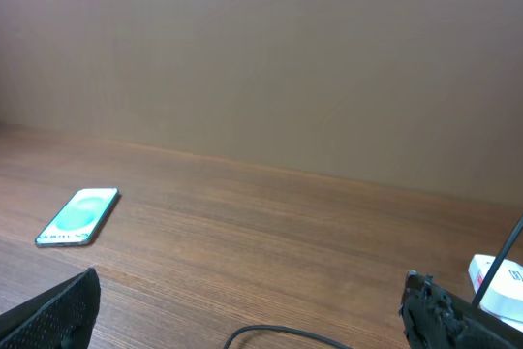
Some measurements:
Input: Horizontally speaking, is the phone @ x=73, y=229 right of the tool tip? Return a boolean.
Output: false
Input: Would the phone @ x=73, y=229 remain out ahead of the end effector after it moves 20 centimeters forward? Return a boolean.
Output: true
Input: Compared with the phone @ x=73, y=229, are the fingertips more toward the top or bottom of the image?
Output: bottom
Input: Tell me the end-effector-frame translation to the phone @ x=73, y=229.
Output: left 24.4 centimeters, down 17.3 centimeters and forward 28.0 centimeters
